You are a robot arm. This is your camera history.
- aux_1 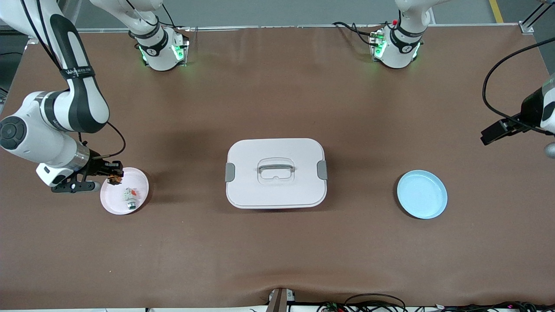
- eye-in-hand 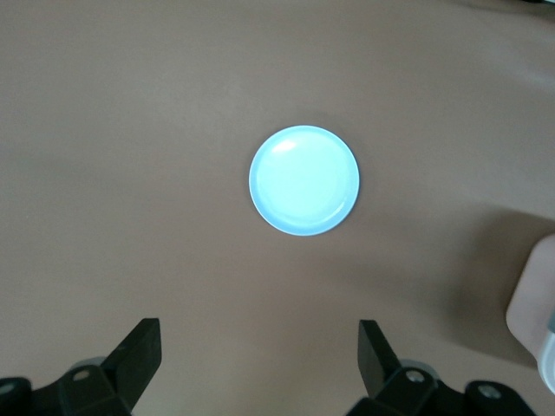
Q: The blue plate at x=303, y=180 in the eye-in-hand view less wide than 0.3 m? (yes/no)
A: Yes
